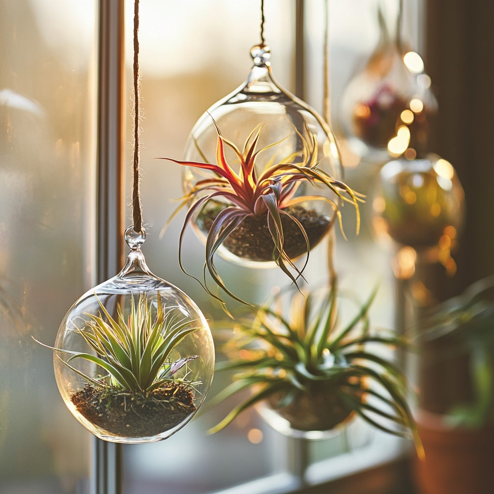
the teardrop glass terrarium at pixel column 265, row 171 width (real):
10 cm.
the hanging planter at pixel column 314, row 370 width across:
15 cm.
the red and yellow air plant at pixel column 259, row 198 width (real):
11 cm.
